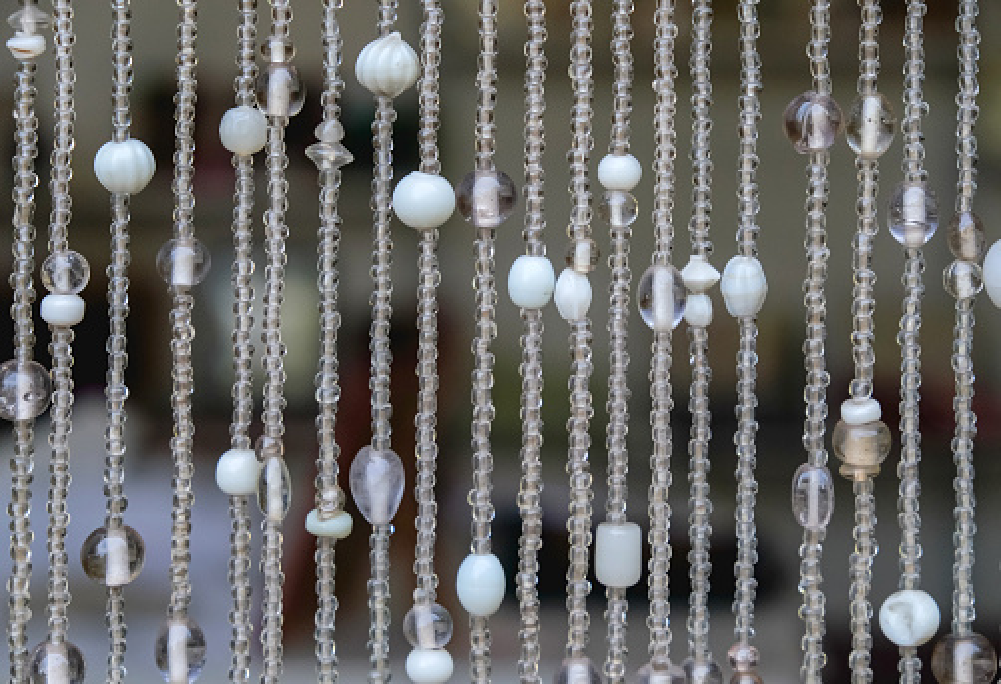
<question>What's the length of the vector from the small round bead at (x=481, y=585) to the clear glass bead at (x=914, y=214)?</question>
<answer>10.5 centimeters</answer>
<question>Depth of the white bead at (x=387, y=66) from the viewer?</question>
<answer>Around 36.6 centimeters.</answer>
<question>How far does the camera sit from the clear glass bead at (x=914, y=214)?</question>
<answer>It's roughly 36.7 centimeters from the lens.</answer>
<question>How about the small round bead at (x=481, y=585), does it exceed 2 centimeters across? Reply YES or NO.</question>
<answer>NO</answer>
